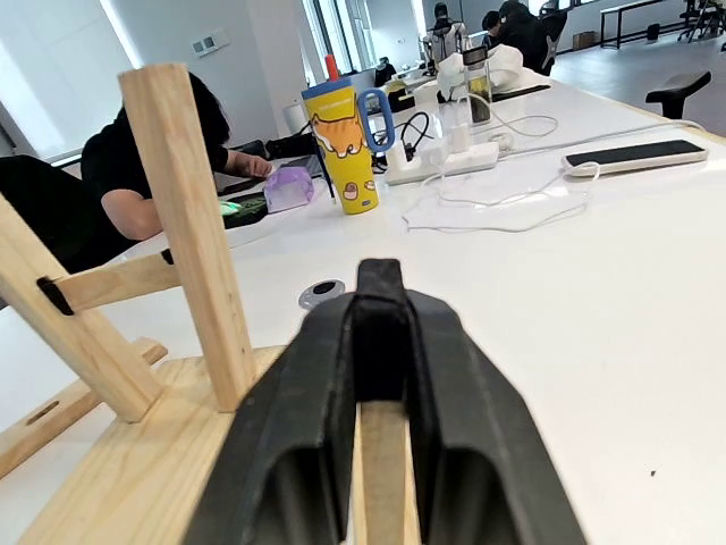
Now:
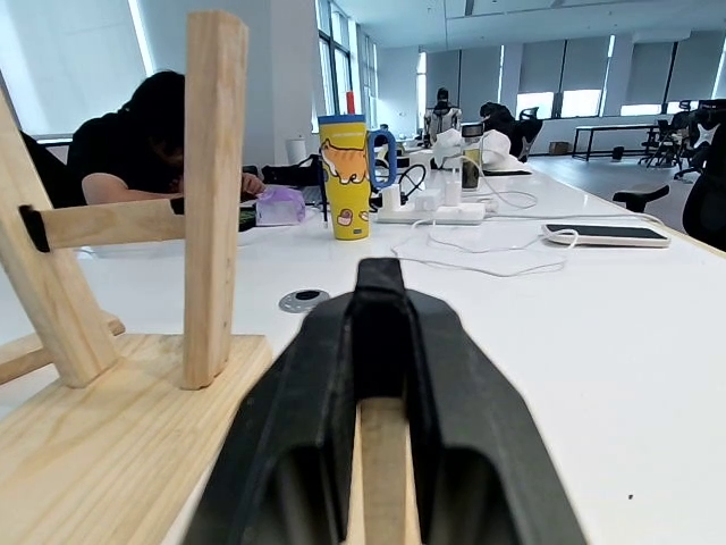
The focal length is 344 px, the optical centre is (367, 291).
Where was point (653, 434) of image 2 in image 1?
[678, 402]
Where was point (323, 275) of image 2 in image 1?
[338, 261]
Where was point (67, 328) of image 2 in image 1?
[112, 374]
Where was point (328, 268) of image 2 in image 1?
[342, 251]
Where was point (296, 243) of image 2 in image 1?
[308, 228]
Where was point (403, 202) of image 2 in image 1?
[409, 158]
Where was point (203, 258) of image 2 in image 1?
[206, 298]
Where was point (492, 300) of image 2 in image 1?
[508, 263]
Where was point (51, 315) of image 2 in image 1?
[95, 365]
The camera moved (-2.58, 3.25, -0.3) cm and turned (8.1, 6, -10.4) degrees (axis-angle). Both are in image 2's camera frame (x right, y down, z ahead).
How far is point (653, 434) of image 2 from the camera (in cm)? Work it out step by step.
Match in image 1: (678, 402)
Lens distortion: small
Without the rotation = (678, 402) rotated by (-8.1, -6, 10.4) degrees = (608, 498)
Shift in y = 498 - 434 = 64 px
Pixels from centre = 498 - 291 = 207 px
Depth = (focal length · move down - pixels from centre · move ahead) / shift = (344 · 3.25 - 207 · (-0.3)) / 64 = (1118 - (-62.1)) / 64 = 1180.1 / 64 = 18.4 cm
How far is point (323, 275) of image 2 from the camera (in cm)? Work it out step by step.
Match in image 1: (338, 261)
Lens distortion: small
Without the rotation = (338, 261) rotated by (-8.1, -6, 10.4) degrees = (303, 301)
Shift in y = 301 - 275 = 26 px
Pixels from centre = 301 - 291 = 10 px
Depth = (focal length · move down - pixels from centre · move ahead) / shift = (344 · 3.25 - 10 · (-0.3)) / 26 = (1118 - (-3)) / 26 = 1121 / 26 = 43.1 cm
